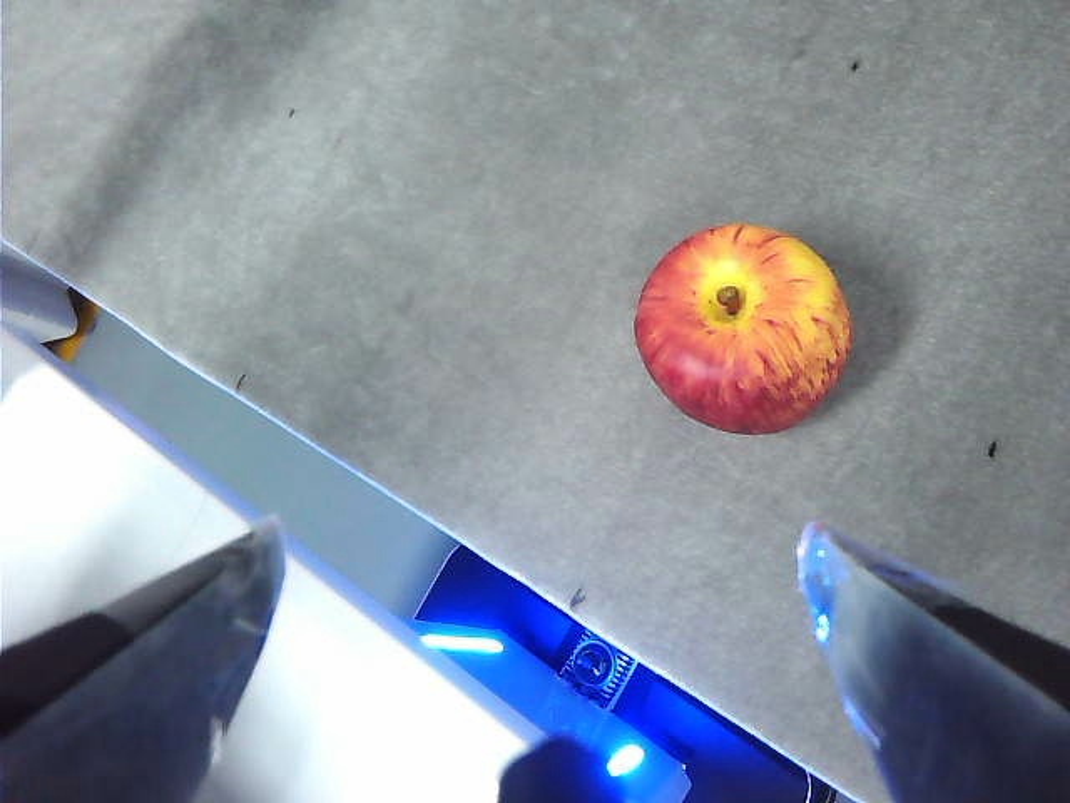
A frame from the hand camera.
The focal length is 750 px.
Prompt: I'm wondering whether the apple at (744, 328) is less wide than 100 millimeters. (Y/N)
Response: Y

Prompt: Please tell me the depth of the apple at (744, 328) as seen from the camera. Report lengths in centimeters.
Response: 24.5 centimeters.

